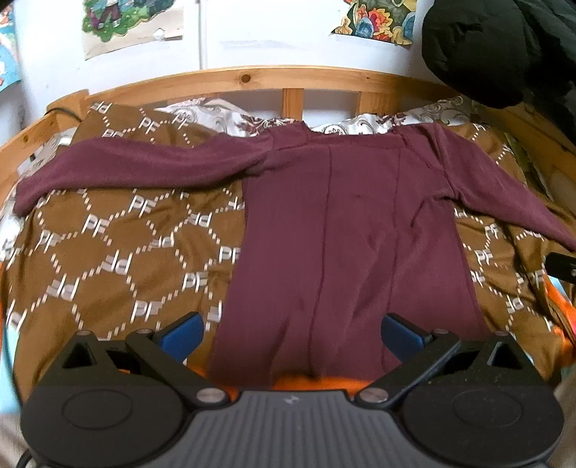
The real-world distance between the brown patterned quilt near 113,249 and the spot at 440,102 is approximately 29 inches.
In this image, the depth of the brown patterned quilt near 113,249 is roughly 11 inches.
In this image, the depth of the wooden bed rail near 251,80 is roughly 21 inches.
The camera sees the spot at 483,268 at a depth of 13 inches.
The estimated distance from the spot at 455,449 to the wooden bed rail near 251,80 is 25 inches.
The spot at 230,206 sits 17 inches from the camera.
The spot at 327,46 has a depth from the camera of 22 inches.
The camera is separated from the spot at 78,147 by 12 inches.
